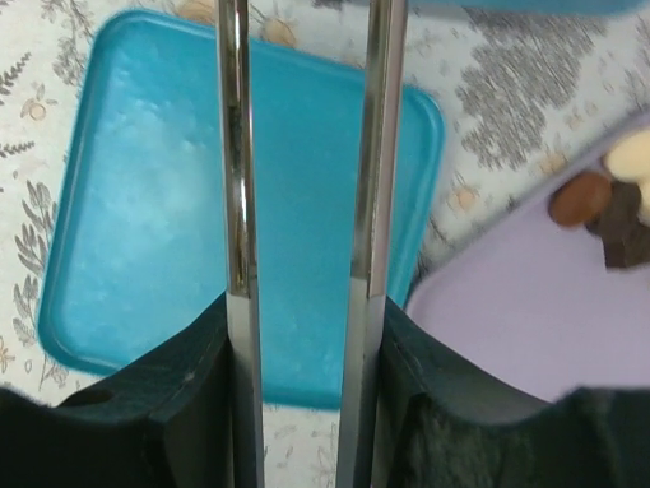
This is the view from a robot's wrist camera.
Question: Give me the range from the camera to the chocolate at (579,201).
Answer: It's 0.30 m away.

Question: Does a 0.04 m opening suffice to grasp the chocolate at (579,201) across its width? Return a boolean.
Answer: true

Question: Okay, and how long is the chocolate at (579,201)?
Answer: Approximately 0.04 m.

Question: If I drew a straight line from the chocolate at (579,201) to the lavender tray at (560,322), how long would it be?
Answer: About 0.08 m, straight-line.

